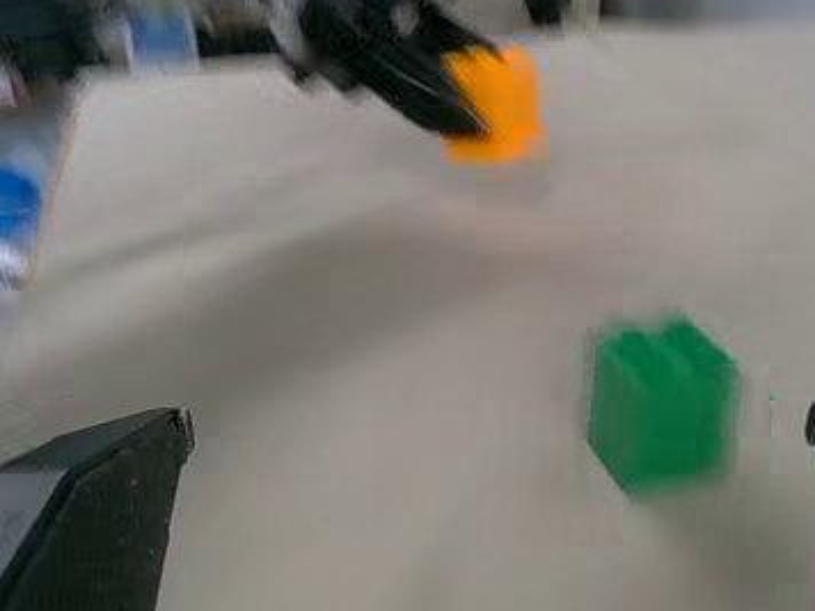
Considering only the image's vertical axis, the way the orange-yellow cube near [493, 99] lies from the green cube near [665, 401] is up.
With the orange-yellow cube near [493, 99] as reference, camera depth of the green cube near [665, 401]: closer.
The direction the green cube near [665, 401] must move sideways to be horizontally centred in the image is left.
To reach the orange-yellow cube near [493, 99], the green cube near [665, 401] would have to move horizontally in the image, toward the left.
